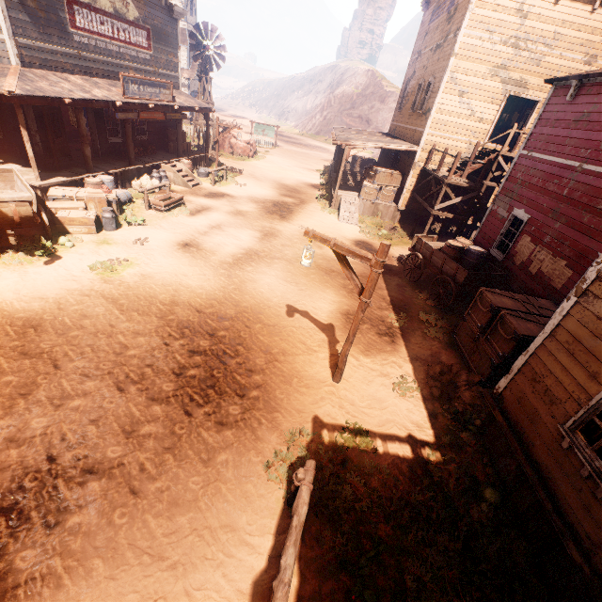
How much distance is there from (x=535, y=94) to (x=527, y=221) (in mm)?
9551

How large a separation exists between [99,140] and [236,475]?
16762mm

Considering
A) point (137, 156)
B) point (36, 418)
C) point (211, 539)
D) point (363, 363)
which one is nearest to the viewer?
point (211, 539)

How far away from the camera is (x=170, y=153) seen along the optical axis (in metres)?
18.3

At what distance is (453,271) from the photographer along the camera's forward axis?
995 cm

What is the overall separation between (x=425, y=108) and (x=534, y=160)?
8487mm

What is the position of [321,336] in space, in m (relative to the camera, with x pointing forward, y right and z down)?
(8.09, 0.54, 0.95)

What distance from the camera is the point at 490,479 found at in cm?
552

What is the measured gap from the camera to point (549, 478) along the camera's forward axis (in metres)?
4.46

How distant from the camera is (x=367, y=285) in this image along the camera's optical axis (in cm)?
545

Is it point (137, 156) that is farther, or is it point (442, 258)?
point (137, 156)

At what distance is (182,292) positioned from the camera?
8609 millimetres

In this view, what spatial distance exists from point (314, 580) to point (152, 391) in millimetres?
4030

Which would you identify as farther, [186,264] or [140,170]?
[140,170]

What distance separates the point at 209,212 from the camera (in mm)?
14195

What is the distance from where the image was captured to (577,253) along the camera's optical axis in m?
7.96

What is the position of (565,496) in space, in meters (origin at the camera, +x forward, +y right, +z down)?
(4.17, 3.67, 2.70)

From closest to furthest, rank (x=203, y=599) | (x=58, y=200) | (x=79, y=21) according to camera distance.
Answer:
(x=203, y=599) < (x=58, y=200) < (x=79, y=21)

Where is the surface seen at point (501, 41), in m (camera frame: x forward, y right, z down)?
(13.67, 9.12, -11.77)

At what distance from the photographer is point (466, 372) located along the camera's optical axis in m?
7.45

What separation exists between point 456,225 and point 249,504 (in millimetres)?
18856

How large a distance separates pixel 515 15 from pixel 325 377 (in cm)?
1790

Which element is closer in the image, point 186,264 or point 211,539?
point 211,539
